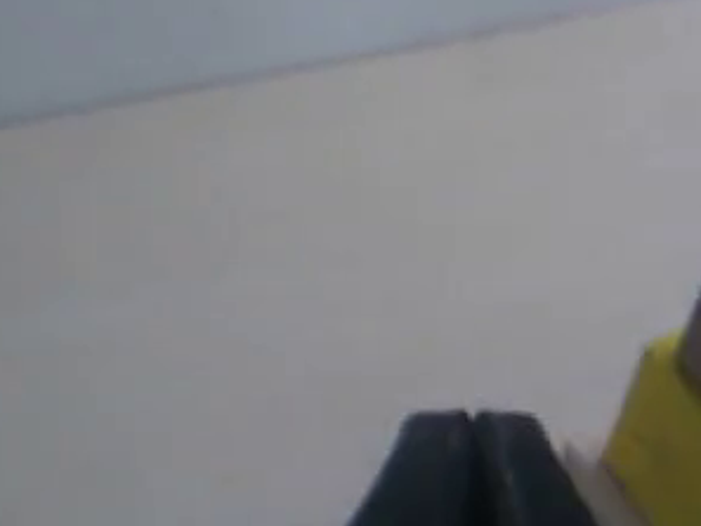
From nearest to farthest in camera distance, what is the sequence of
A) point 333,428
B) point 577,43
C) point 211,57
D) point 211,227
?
point 333,428, point 211,227, point 211,57, point 577,43

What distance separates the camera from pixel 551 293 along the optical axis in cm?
53.7

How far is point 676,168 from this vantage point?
0.604 meters

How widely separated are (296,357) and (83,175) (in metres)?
0.144

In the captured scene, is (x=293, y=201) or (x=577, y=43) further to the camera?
(x=577, y=43)

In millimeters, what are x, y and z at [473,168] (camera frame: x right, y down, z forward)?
(63, -48, 590)

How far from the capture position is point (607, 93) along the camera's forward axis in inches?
25.22

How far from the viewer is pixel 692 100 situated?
0.643m

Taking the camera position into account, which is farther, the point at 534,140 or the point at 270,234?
the point at 534,140

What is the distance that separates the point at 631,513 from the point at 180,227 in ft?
0.859

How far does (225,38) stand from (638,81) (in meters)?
0.236

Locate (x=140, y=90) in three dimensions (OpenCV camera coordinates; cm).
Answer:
(-10.4, -8.6, 59.0)

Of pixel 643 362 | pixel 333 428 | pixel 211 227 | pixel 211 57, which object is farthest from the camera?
pixel 211 57

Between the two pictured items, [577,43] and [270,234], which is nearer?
[270,234]

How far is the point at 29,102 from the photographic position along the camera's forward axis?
568 millimetres

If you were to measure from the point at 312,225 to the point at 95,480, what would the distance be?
158 millimetres

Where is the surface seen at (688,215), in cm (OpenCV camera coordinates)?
(17.2, -2.4, 58.0)

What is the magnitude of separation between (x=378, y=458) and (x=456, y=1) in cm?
27.5

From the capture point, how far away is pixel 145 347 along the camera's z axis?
50.0cm

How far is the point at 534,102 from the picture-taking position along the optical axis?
629 mm

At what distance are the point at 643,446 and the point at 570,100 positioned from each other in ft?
1.046

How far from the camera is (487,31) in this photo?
2.150ft

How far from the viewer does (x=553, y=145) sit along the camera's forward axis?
23.88 inches
